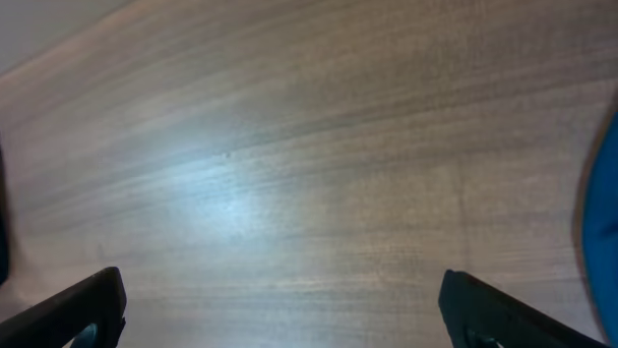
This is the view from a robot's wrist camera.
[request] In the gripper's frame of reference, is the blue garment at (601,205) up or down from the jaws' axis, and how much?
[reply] Down 5.1 cm.
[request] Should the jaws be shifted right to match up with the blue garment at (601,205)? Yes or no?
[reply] Yes.
